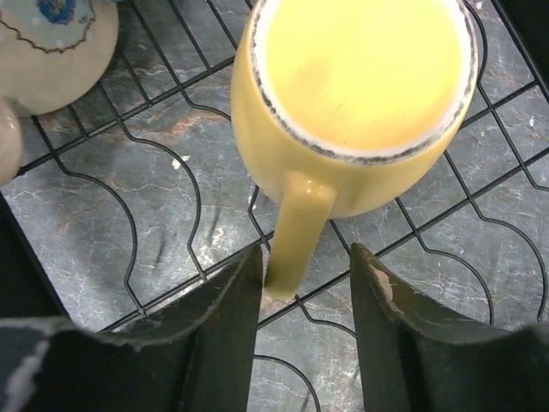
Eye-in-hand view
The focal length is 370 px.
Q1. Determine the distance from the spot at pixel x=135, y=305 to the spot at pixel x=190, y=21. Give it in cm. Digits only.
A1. 16.7

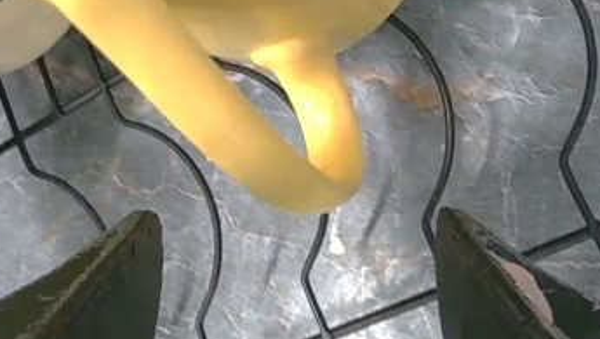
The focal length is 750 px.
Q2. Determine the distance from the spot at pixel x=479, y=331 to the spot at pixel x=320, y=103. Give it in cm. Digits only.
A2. 6.0

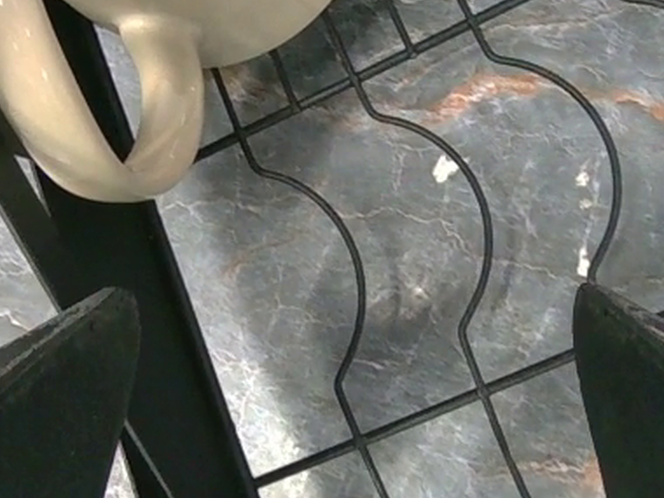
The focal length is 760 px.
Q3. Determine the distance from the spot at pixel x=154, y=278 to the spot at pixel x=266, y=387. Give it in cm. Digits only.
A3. 5.1

